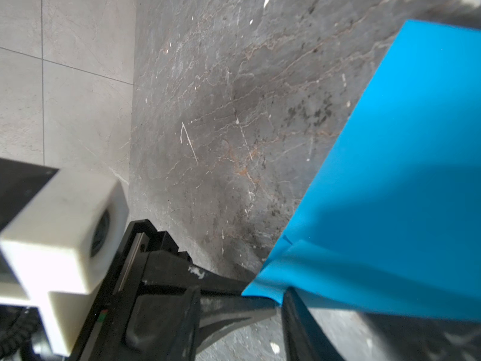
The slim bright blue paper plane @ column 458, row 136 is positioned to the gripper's right.
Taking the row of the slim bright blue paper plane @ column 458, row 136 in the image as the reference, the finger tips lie below it.
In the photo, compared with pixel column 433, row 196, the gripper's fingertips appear lower.
